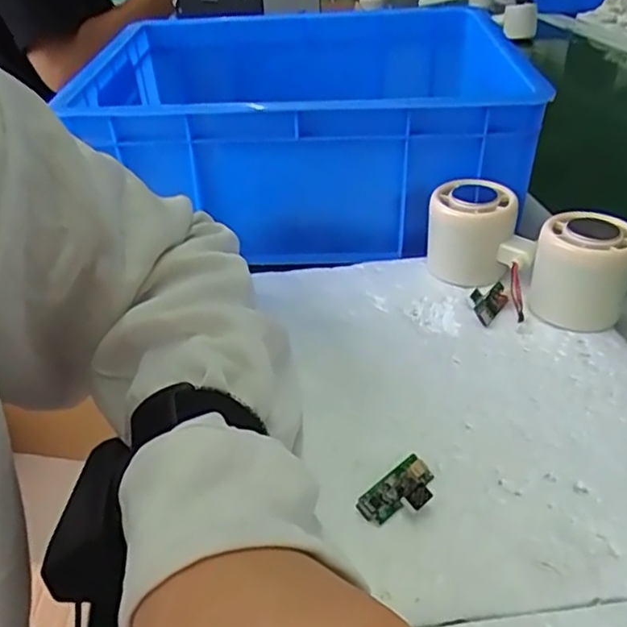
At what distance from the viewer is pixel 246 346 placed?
0.280m

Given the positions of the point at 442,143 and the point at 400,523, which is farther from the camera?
the point at 442,143

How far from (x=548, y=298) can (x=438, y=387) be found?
12.0cm

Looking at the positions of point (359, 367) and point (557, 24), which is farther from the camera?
point (557, 24)

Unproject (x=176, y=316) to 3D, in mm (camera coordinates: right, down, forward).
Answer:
(-64, 1, 296)

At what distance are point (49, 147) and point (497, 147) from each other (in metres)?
0.291

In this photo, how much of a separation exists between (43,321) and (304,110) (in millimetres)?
215

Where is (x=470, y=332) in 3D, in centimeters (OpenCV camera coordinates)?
(9.6, 1.2, 39.1)

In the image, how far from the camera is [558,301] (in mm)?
415

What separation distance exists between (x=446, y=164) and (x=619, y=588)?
281mm

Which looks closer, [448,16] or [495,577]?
[495,577]

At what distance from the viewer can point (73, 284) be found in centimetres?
28.6

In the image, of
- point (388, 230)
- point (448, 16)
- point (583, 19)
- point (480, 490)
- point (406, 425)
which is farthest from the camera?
point (583, 19)

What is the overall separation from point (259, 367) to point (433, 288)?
19.0 centimetres

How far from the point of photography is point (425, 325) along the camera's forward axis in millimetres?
404

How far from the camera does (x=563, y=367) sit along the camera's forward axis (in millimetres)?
358

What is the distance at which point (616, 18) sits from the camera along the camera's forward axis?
1120 mm

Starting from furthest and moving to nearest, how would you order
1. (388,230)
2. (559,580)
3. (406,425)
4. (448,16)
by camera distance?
(448,16) > (388,230) > (406,425) > (559,580)

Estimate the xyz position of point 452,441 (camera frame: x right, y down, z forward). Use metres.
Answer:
(0.068, 0.062, 0.312)

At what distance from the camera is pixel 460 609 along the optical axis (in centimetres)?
24.5

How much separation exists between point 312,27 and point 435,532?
0.493m

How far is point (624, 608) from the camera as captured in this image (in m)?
0.241

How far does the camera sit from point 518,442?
1.019ft
